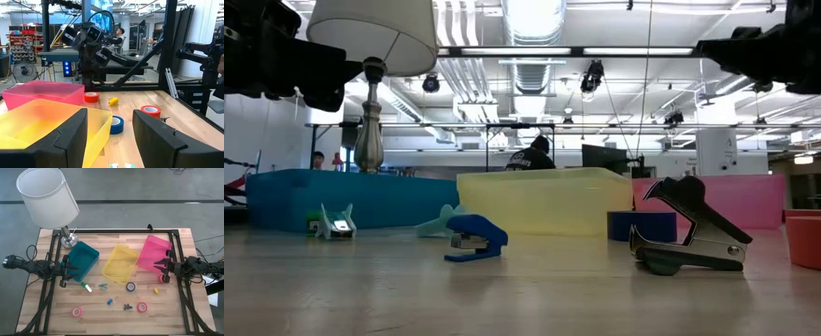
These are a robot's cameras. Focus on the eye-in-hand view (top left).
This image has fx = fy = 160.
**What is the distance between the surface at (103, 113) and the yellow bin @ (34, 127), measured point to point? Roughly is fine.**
My estimate is 21 cm.

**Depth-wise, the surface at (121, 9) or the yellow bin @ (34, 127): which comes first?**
The yellow bin @ (34, 127) is closer.

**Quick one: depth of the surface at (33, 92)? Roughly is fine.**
Depth: 62 cm.

